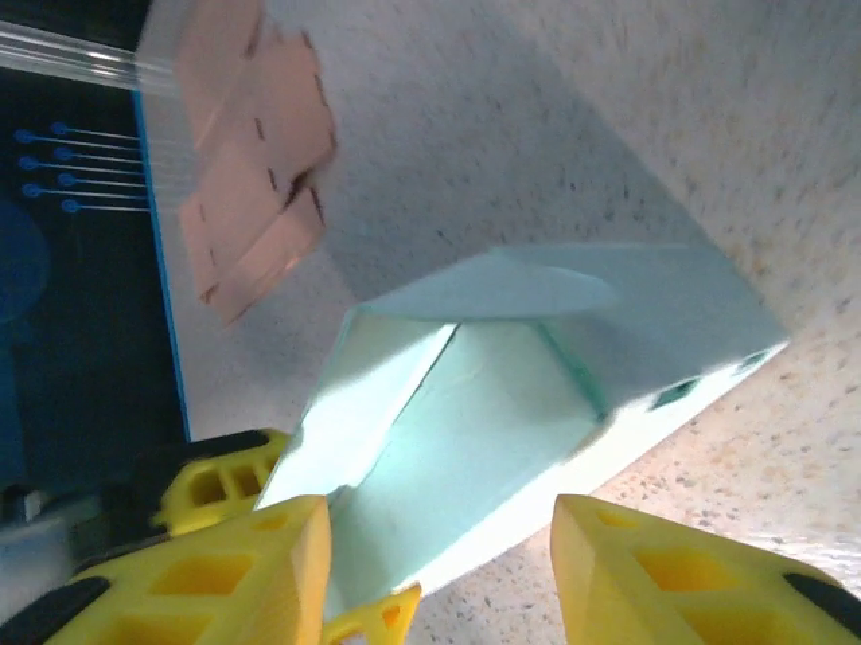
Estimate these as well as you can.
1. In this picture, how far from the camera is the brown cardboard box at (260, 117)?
0.414 metres
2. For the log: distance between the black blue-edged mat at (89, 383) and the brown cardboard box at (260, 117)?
0.455 metres
